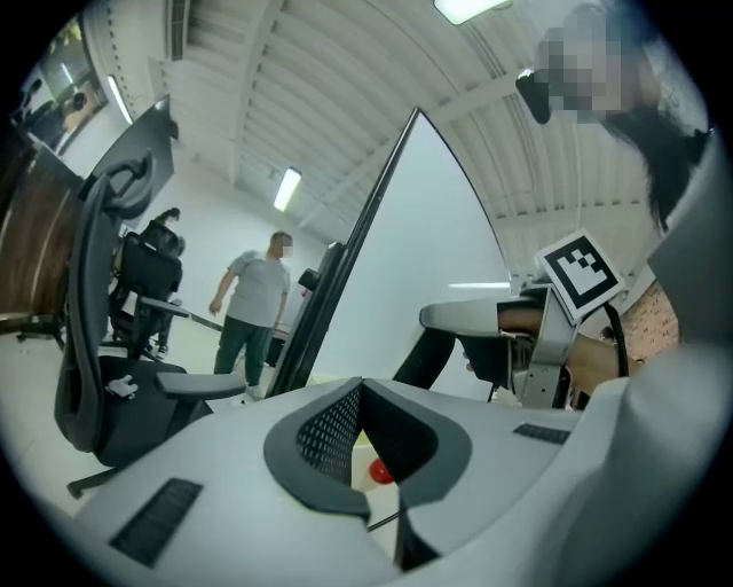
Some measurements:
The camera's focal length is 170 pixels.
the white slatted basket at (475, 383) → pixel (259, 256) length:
White slatted basket not visible
distance camera to the standing person at (252, 304):
4.2 feet
